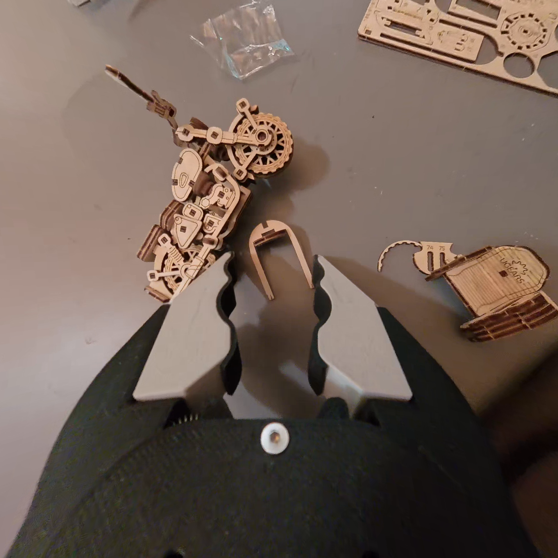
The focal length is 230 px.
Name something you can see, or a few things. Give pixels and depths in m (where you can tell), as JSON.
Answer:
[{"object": "partly built wooden motorcycle model", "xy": [208, 199], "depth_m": 0.127}, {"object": "clear plastic bag", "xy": [244, 45]}, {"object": "ribbed wooden seat-like sub-assembly", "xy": [497, 280], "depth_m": 0.130}, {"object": "punched plywood sheet", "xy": [453, 39], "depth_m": 0.174}]

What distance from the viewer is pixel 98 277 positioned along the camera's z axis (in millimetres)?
159

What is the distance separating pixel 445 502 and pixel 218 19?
0.964 ft

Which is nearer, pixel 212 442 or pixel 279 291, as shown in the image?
pixel 212 442

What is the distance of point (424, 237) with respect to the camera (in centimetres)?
15.6

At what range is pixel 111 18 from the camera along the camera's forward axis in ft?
0.62

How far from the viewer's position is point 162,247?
0.14 meters

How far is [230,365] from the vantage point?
71 millimetres

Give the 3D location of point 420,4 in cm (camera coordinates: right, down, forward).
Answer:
(10.9, -21.1, 18.0)

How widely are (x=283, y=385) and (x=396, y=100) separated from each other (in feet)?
0.71

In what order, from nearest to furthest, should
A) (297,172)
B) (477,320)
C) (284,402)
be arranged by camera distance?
(477,320) → (284,402) → (297,172)

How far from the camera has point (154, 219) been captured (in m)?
0.16

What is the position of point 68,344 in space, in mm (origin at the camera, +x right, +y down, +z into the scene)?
(-137, 43, 152)

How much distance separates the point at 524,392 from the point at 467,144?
0.534 ft

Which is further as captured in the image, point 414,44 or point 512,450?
point 414,44

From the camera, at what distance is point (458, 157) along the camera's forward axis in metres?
0.16

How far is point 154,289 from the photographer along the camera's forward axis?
0.14 metres

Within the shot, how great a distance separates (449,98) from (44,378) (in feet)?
1.10
